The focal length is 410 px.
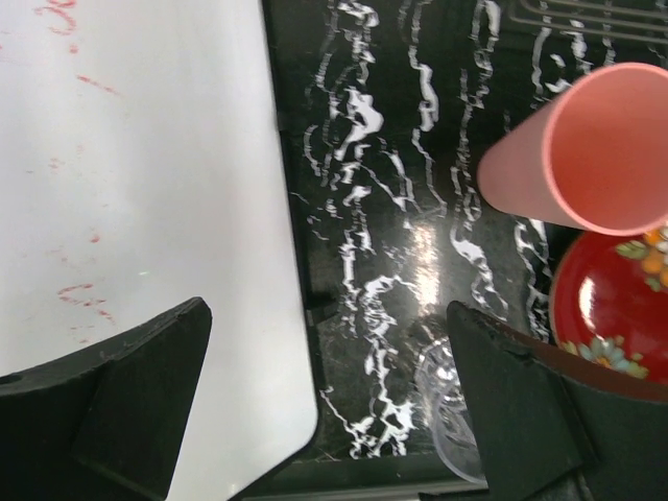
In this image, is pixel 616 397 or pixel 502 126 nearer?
pixel 616 397

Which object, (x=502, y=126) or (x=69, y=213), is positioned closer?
(x=69, y=213)

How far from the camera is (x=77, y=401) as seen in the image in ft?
0.23

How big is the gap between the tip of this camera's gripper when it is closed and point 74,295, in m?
0.13

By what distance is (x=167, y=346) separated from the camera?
10.9 cm

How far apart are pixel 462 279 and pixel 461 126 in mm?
125

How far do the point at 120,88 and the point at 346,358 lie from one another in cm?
25.2

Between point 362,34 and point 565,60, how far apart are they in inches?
6.54

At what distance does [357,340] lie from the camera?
343 mm

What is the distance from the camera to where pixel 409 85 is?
0.33m

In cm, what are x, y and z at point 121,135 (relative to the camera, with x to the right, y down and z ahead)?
(-11.4, -6.4, 21.5)

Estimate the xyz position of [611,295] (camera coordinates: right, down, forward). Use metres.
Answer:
(0.231, 0.035, 0.337)

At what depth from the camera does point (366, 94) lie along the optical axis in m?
0.33

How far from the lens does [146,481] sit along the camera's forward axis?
9.9 cm

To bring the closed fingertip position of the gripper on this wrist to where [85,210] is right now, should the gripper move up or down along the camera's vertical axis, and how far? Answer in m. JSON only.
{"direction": "up", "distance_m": 0.041}

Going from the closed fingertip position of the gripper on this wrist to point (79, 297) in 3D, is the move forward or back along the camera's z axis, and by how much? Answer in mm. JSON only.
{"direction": "forward", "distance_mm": 46}

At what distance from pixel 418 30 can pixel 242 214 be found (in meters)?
0.20

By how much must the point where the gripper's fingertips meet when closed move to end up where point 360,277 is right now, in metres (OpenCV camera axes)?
(0.023, 0.000, 0.190)

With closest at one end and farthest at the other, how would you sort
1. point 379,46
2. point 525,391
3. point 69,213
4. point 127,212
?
point 525,391 → point 69,213 → point 127,212 → point 379,46

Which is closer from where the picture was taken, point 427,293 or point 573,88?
point 573,88

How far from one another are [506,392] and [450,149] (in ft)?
0.87

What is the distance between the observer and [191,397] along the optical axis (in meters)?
0.13

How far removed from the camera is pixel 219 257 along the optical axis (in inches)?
10.18

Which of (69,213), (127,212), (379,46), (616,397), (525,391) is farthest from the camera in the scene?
(379,46)

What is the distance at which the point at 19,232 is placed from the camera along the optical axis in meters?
0.18

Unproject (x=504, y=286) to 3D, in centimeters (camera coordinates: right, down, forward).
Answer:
(14.3, 2.7, 34.2)

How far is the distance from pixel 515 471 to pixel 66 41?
0.838ft
